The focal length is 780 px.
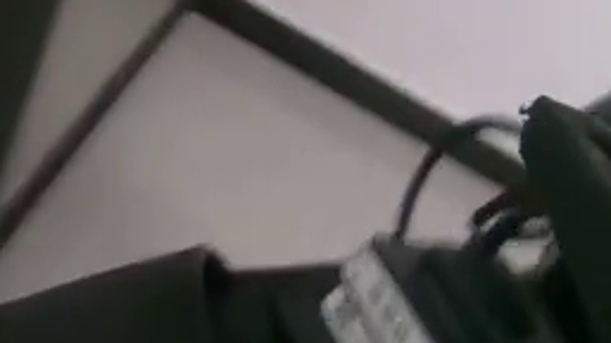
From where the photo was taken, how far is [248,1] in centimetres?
125.8

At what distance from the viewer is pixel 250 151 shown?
106.0 centimetres

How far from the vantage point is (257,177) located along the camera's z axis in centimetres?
103.5

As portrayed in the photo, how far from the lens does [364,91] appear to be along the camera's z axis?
1.314 m
